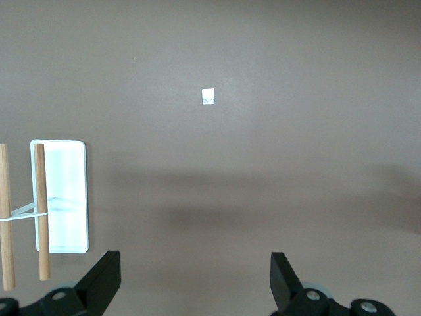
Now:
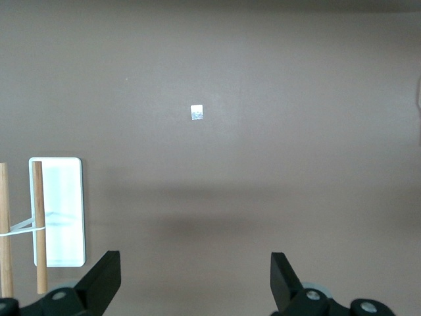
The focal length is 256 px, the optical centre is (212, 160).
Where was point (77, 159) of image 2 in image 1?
[81, 143]
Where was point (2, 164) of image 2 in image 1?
[2, 146]
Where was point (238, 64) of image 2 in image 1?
[254, 45]
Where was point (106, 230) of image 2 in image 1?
[111, 217]
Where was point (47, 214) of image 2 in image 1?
[50, 199]
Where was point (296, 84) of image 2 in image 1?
[314, 69]
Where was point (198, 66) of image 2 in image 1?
[211, 47]
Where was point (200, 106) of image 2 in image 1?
[212, 90]
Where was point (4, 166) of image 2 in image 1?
[5, 147]
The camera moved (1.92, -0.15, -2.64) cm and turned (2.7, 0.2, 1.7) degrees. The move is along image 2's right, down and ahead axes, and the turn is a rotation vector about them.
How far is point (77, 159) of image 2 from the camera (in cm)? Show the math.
Match in image 1: (81, 143)
Lens distortion: small
With the camera's turn undone = (81, 143) rotated by (-2.7, -0.2, -1.7) degrees = (80, 159)
Shift in x = 80 - 77 = 3 px, too small to triangulate
Depth ≈ 54.1 cm
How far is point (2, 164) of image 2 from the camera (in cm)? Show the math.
Match in image 1: (2, 146)
Lens distortion: small
With the camera's turn undone = (2, 146) rotated by (-2.7, -0.2, -1.7) degrees = (1, 164)
Shift in x = 1 - 2 = -1 px, too small to triangulate
Depth ≈ 41.0 cm
